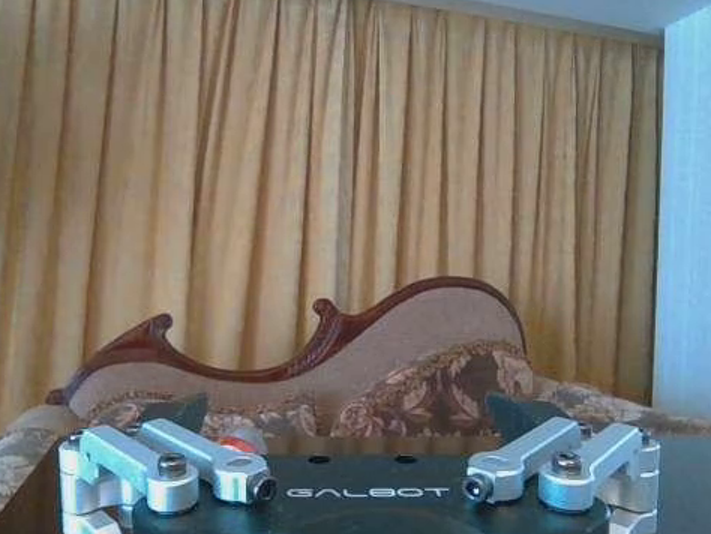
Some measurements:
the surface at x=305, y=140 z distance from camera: 264.0 centimeters
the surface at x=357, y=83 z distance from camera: 274.6 centimeters
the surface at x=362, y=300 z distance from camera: 273.2 centimeters
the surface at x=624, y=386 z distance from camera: 315.4 centimeters
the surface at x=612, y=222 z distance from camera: 313.5 centimeters
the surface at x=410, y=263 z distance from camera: 283.4 centimeters
